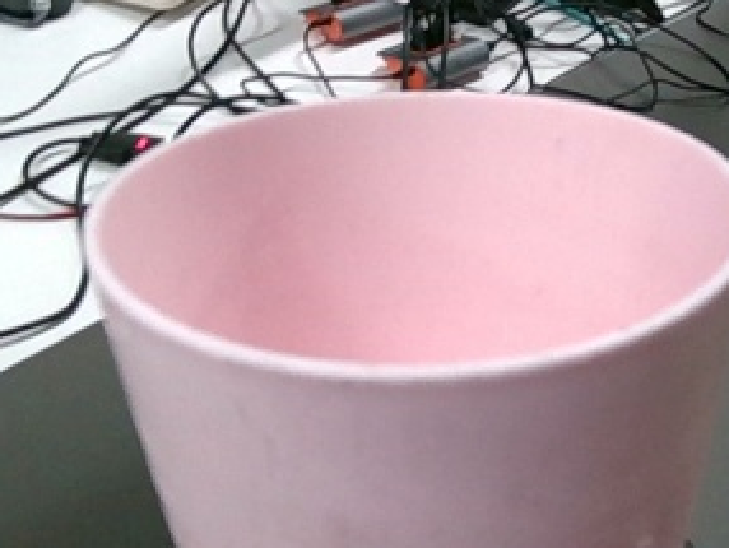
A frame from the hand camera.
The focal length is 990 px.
Q: How far from the camera would you say the spot at pixel (633, 406) is?
[A] 0.045m
[B] 0.084m
A: B
Q: Taking the spot at pixel (184, 401) as the reference, how far behind it is the spot at pixel (493, 154) in depth?
[A] 0.029m
[B] 0.049m
[C] 0.082m
[D] 0.139m
A: B
Q: Now find how far the spot at pixel (493, 154) is from the spot at pixel (676, 398).
[A] 0.041m
[B] 0.060m
A: B
Q: What's the spatial distance between the spot at pixel (381, 302) and the spot at pixel (633, 406)?
[A] 0.131m
[B] 0.529m
[C] 0.065m
[D] 0.263m
A: C
